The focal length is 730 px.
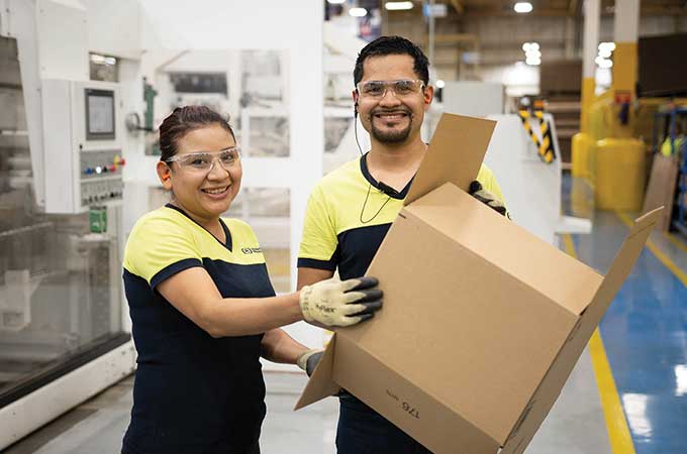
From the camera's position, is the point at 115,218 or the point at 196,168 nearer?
the point at 196,168

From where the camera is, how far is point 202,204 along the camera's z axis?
66.0 inches

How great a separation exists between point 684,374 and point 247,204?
3.85 meters

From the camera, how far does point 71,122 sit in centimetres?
354

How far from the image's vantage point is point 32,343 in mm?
3947

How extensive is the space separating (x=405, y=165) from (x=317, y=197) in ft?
0.80

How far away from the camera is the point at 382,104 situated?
1823 millimetres

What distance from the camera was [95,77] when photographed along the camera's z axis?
421 cm

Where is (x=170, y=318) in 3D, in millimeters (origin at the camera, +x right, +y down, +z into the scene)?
(-383, 202, 1618)

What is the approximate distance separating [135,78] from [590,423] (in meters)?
3.21

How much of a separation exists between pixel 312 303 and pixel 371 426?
541 millimetres

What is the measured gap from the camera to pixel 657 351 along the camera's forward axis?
504 centimetres

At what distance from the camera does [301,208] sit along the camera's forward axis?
4.21m

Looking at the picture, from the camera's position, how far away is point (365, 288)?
1.48 meters

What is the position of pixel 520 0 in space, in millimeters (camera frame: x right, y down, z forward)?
(4948, -6330, 20422)

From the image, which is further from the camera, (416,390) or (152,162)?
(152,162)

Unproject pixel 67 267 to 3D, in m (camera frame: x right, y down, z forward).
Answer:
(-1.54, 0.23, 4.08)

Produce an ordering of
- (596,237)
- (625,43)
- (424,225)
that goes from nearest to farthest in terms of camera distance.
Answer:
(424,225) < (596,237) < (625,43)

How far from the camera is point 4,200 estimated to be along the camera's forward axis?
3.59m

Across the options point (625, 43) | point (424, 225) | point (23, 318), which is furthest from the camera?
point (625, 43)

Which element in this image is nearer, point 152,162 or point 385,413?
point 385,413

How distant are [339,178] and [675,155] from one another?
869 cm

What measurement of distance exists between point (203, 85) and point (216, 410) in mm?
9118
